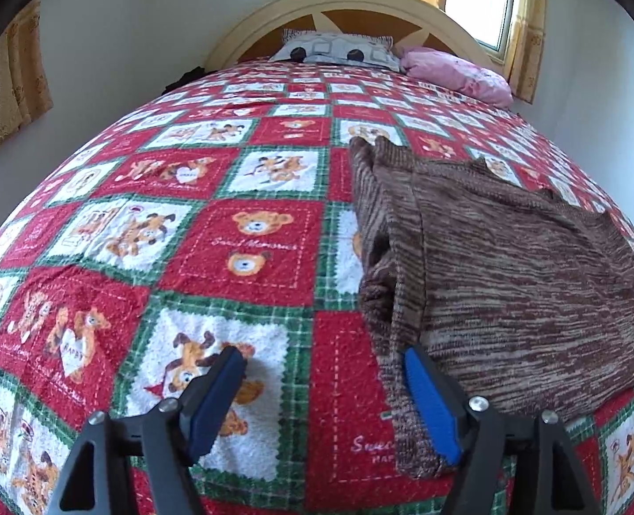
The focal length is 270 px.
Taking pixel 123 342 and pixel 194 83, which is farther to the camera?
pixel 194 83

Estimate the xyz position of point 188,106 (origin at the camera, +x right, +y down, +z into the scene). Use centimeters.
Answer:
(-24.8, -30.1, 42.6)

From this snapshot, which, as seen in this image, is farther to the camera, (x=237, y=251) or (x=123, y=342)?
(x=237, y=251)

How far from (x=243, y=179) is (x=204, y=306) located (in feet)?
0.438

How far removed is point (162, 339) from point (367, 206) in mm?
144

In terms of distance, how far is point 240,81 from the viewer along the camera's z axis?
0.617 meters

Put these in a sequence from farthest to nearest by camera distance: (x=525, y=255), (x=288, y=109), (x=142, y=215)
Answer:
(x=288, y=109), (x=142, y=215), (x=525, y=255)

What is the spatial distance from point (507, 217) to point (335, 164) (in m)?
0.166

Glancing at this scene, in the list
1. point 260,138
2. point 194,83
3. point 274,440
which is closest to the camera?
point 274,440

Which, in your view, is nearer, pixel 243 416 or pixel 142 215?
pixel 243 416

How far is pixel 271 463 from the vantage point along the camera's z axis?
81mm

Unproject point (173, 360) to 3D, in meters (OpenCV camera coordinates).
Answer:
(-0.068, 0.047, 0.107)

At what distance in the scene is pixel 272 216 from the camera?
18.8cm

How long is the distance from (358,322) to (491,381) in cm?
7.6

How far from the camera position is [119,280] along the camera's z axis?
138mm

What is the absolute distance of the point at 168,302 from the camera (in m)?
0.131

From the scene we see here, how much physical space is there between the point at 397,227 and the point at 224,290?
0.330 ft

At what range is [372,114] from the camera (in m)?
0.366

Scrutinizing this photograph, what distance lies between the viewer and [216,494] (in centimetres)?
6.8

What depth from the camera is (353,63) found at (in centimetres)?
102.7

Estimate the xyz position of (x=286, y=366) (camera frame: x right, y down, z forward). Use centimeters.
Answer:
(-1.4, 4.8, 11.2)

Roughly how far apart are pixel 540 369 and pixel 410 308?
94 millimetres

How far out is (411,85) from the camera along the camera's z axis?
0.784 meters
